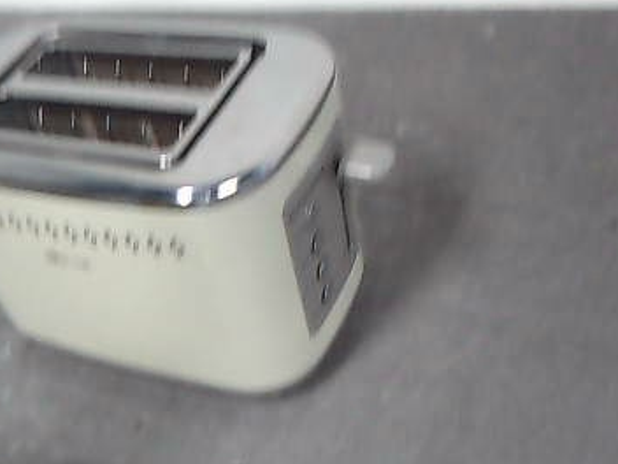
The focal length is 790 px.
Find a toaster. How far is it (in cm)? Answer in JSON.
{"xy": [141, 181], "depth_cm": 38.1}
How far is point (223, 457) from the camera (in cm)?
48.2
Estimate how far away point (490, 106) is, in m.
0.637
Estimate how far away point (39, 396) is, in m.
0.548
